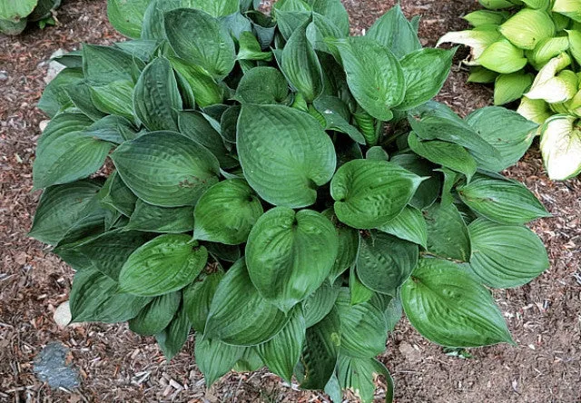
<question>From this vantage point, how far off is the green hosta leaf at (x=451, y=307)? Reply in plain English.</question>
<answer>The camera is separated from the green hosta leaf at (x=451, y=307) by 1.34 meters.</answer>
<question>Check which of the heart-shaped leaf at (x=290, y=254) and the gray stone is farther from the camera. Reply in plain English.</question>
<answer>From the camera's viewpoint, the farther of the heart-shaped leaf at (x=290, y=254) and the gray stone is the gray stone.</answer>
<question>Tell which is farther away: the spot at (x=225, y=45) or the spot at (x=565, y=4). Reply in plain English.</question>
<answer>Depth comparison of the spot at (x=225, y=45) and the spot at (x=565, y=4): the farther is the spot at (x=565, y=4).</answer>
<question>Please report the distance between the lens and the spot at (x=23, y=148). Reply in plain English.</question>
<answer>The depth at the spot at (x=23, y=148) is 2.01 meters.</answer>
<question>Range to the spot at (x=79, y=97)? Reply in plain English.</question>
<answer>Seen from the camera, the spot at (x=79, y=97) lies at a depth of 1.39 meters.</answer>
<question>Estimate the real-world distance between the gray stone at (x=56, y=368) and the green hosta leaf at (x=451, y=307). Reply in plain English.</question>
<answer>The distance separating the gray stone at (x=56, y=368) and the green hosta leaf at (x=451, y=307) is roughly 0.86 meters.</answer>
